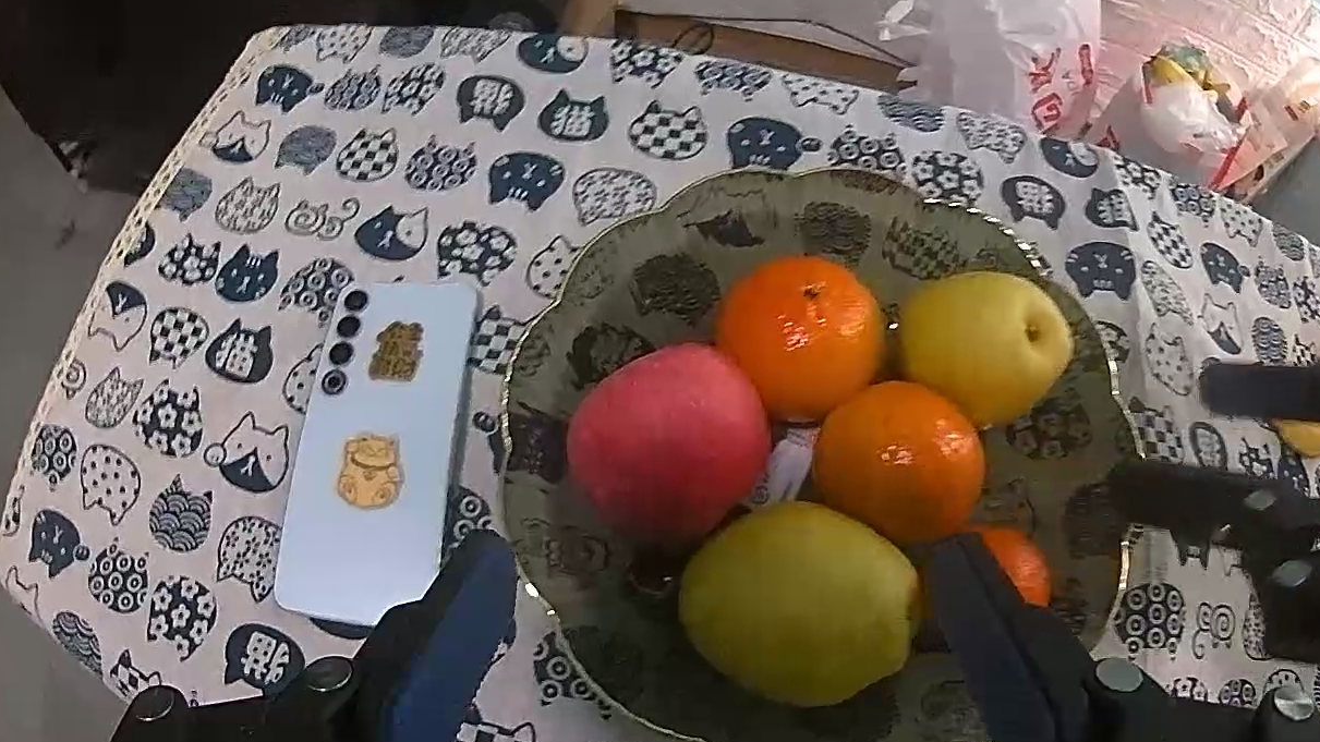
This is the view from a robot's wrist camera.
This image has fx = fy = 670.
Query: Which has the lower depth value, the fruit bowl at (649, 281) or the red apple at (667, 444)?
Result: the red apple
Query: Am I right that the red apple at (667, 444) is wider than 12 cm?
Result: no
